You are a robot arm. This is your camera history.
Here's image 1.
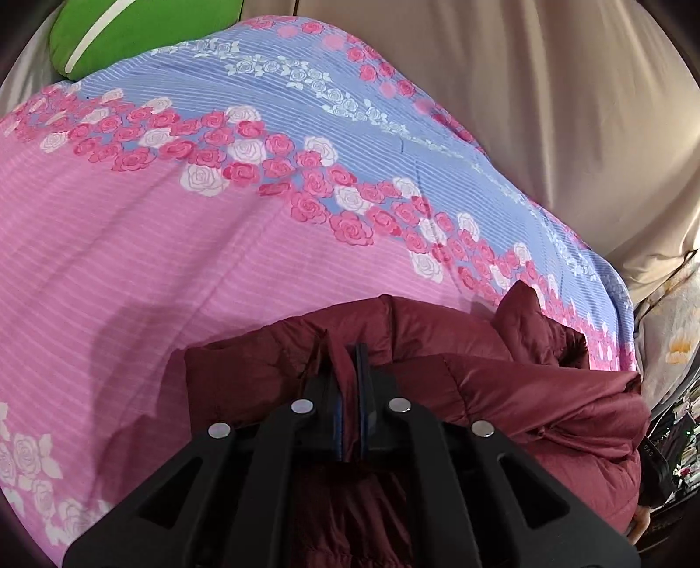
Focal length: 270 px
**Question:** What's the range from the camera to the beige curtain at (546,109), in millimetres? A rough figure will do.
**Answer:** 305

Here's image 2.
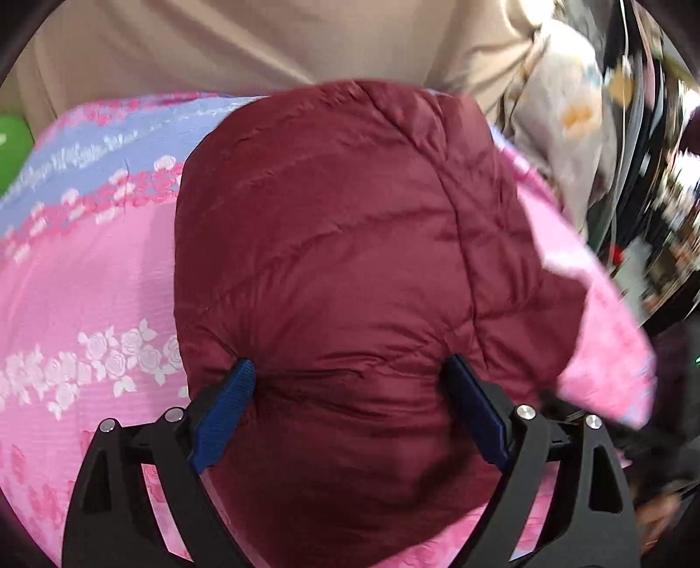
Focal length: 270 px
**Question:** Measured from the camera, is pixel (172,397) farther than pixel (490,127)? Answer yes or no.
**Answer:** No.

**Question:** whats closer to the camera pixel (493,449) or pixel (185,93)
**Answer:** pixel (493,449)

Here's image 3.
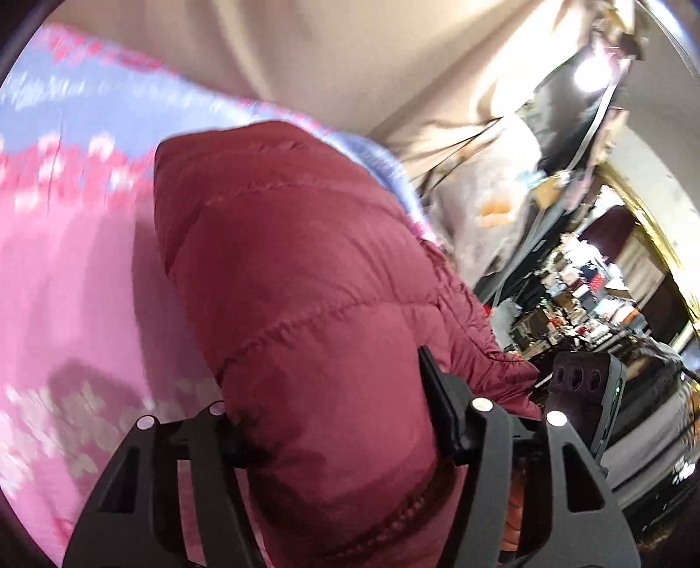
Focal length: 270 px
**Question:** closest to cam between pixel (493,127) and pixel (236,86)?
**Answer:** pixel (236,86)

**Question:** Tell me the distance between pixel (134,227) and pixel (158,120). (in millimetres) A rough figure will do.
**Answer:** 198

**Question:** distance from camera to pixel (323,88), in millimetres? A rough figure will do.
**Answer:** 493

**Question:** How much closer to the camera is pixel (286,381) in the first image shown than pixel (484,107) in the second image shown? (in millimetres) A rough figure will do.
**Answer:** 418

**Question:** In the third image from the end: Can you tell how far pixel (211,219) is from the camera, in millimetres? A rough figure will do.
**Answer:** 142

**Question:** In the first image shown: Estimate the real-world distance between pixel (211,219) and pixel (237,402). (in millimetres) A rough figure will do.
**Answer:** 106

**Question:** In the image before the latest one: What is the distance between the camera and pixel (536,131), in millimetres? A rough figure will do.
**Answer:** 465

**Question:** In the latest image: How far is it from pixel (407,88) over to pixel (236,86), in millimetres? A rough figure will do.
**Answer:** 423

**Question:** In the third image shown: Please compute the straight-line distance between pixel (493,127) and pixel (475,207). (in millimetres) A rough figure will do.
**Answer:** 322

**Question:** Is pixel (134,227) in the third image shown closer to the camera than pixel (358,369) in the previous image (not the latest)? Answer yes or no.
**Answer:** No.

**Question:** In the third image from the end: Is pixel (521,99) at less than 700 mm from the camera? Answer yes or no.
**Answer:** Yes.

